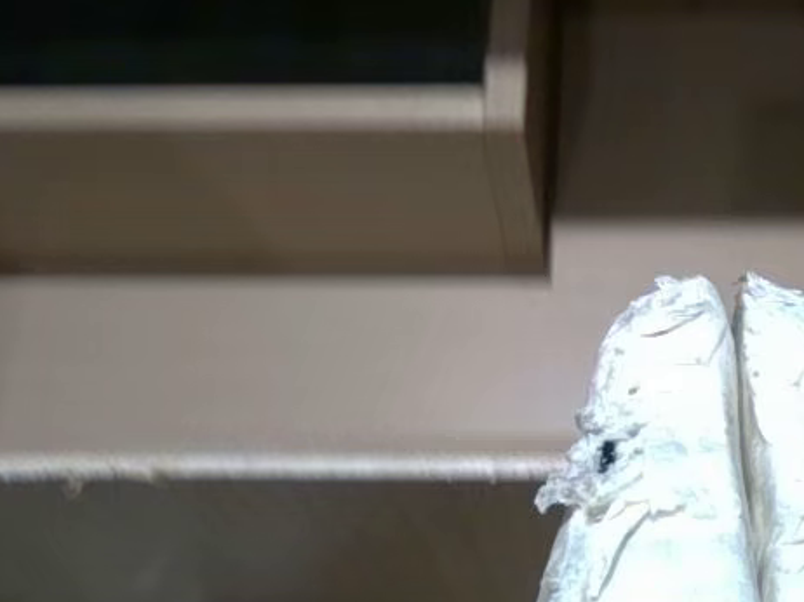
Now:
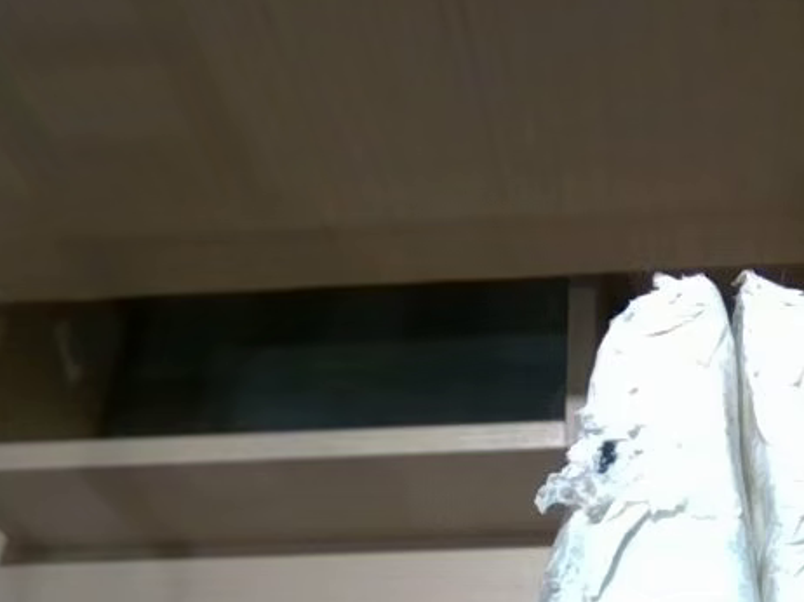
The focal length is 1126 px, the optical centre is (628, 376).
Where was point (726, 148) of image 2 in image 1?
out of view
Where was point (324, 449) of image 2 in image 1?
[155, 114]
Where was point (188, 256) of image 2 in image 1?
out of view
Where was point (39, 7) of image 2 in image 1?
out of view
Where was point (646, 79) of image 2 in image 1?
out of view
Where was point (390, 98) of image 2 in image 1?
out of view
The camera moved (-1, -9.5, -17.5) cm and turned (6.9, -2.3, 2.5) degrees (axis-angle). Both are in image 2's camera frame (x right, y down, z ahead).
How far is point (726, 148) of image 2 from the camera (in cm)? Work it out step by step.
Same point in image 1: out of view, so can't triangulate
Depth: about 60.9 cm
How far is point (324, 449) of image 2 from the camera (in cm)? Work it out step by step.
Same point in image 1: (155, 114)
Lens distortion: small
Without the rotation = (155, 114) rotated by (-6.9, 2.3, -2.5) degrees = (208, 276)
Disparity in y = 276 - 449 = -173 px
Pixels from centre = 276 - 376 = -100 px
Depth = (focal length * move down - pixels from centre * move ahead) / disparity = (1126 * (-9.5) - (-100) * (-17.5)) / (-173) = (-10697 - 1750) / (-173) = -12447 / (-173) = 71.9 cm
